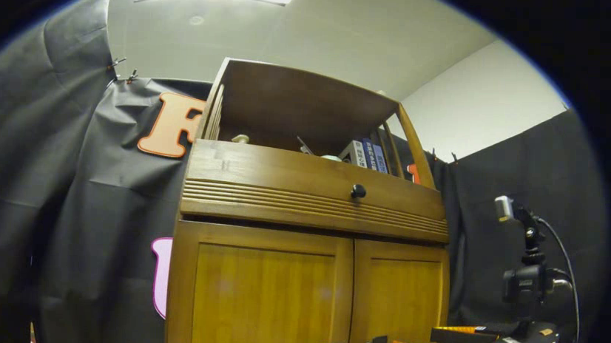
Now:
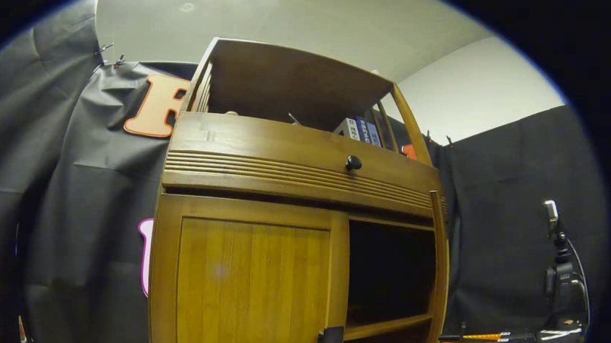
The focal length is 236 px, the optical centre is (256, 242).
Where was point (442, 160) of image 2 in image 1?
[447, 177]
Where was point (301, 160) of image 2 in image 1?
[309, 189]
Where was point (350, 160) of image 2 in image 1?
[355, 188]
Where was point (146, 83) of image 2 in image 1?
[158, 101]
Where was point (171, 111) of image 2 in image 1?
[183, 131]
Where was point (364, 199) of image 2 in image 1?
[368, 225]
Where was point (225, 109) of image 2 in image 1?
[235, 130]
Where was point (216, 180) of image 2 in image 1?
[230, 209]
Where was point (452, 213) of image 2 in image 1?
[455, 231]
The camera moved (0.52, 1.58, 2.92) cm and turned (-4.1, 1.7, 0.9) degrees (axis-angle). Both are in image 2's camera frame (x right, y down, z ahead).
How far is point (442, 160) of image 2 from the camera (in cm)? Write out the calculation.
Match in image 1: (447, 177)
Lens distortion: too large to triangulate
Depth: about 96.3 cm
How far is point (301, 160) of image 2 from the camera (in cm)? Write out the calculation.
Match in image 1: (309, 189)
Lens distortion: too large to triangulate
Depth: about 33.6 cm
